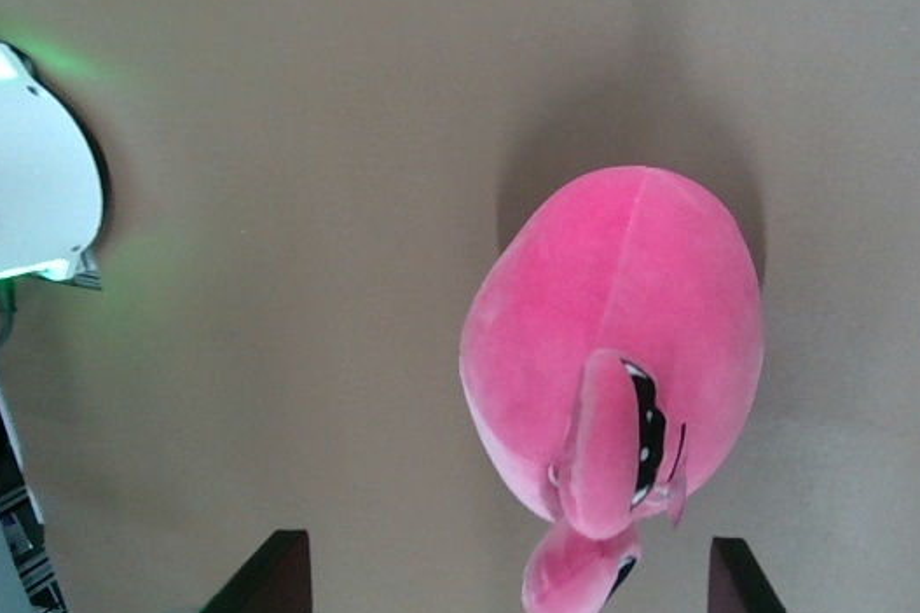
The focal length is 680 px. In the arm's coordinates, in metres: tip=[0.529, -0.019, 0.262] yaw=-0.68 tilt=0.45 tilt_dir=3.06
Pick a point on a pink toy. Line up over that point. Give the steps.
Pink toy: at (611, 344)
Going straight down, the gripper lands at: (600, 441)
Gap right in the image ~ -0.009 m
Gap up in the image ~ 0.017 m
Image right, in the arm's axes = (cos(yaw), sin(yaw)) = (cos(-0.68), sin(-0.68)) = (0.778, -0.629)
Image up, in the arm's axes = (-sin(yaw), cos(yaw)) = (0.629, 0.778)
Move = gap right * image right + gap up * image up = -0.009 * (0.778, -0.629) + 0.017 * (0.629, 0.778) = (0.004, 0.019) m
Goal = tip + move = (0.529, -0.019) + (0.004, 0.019) = (0.533, 0.000) m
Distance to move = sqrt(0.004**2 + 0.019**2) = 0.019 m
Lined up already (within 0.02 m)? 0.019 < 0.02, so yes
